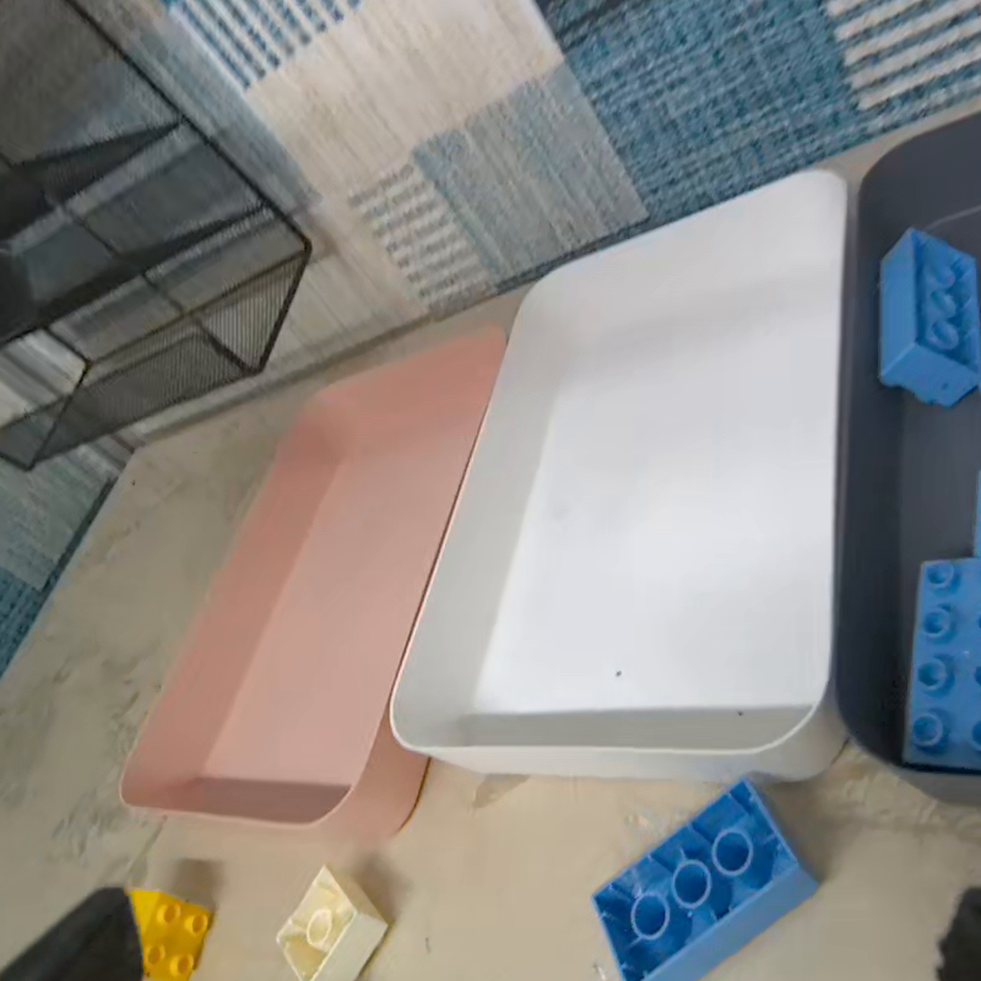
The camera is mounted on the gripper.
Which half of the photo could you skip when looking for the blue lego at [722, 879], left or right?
left

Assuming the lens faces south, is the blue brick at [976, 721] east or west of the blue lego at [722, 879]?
west

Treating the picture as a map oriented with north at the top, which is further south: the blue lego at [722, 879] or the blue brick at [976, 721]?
the blue lego

